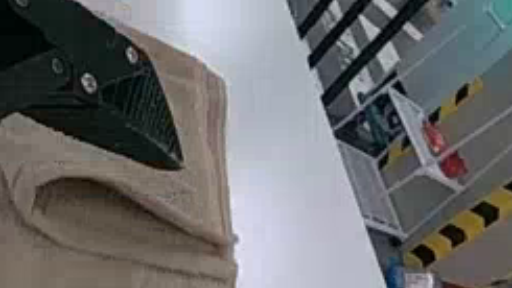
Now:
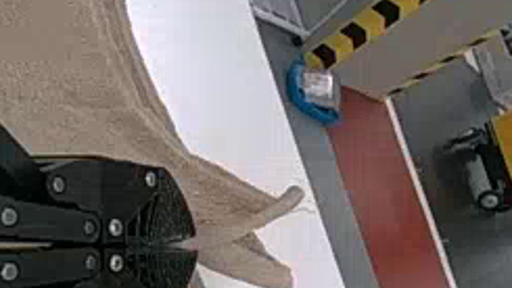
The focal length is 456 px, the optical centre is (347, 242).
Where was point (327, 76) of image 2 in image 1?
[427, 274]
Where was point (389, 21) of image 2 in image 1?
[489, 221]
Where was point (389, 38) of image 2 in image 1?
[489, 236]
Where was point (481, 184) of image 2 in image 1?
out of view
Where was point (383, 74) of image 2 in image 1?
[484, 268]
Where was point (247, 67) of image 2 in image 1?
out of view
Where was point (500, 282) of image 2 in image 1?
out of view
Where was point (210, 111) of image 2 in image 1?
out of view
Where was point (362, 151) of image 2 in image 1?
out of view
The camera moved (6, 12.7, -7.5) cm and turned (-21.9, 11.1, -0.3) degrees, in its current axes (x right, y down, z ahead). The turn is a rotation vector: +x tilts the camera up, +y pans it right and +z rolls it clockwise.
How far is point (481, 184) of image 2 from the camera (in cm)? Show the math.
In image 1: out of view, so can't triangulate
Depth by eye: about 431.5 cm
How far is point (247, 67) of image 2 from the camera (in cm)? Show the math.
In image 1: out of view, so can't triangulate
Depth by eye: about 53.7 cm
